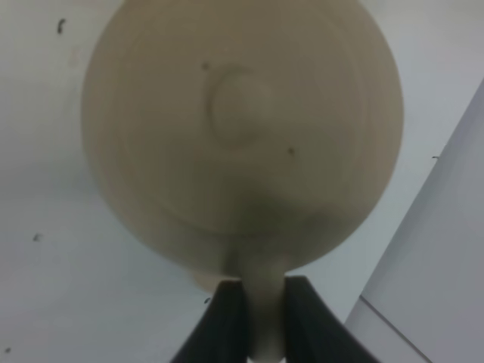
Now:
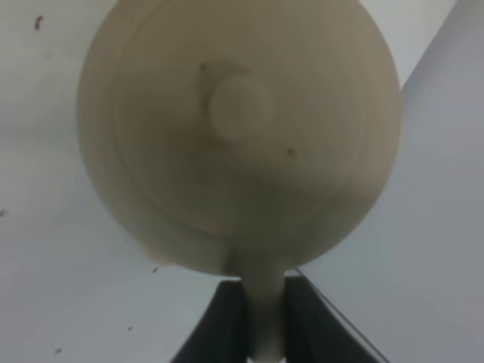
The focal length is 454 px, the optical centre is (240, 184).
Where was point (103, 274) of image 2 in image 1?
[147, 304]
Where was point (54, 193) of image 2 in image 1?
[86, 212]
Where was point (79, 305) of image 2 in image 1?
[122, 337]
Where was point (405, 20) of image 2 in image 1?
[470, 17]
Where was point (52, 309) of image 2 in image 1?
[94, 342]
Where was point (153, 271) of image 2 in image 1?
[205, 302]
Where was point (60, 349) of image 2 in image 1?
out of view
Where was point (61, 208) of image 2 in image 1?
[95, 229]
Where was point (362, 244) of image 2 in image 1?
[439, 271]
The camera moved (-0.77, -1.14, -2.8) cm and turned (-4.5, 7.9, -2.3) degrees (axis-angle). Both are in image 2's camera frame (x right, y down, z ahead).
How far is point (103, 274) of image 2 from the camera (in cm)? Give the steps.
In image 1: (147, 304)
Lens distortion: small
With the camera's turn undone = (147, 304) rotated by (4.5, -7.9, 2.3) degrees = (77, 265)
Shift in x = 77 - 103 = -26 px
Pixels from centre = 77 - 240 = -163 px
Depth = (focal length · move right - pixels from centre · move ahead) / shift = (454 · (-0.77) - (-163) · (-2.8)) / (-26) = (-349.58 - 456.4) / (-26) = -805.98 / (-26) = 31.0 cm
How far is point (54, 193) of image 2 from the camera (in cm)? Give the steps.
In image 1: (86, 212)
Lens distortion: small
With the camera's turn undone = (86, 212) rotated by (4.5, -7.9, 2.3) degrees = (12, 169)
Shift in x = 12 - 54 = -42 px
Pixels from centre = 12 - 240 = -228 px
Depth = (focal length · move right - pixels from centre · move ahead) / shift = (454 · (-0.77) - (-228) · (-2.8)) / (-42) = (-349.58 - 638.4) / (-42) = -987.98 / (-42) = 23.5 cm
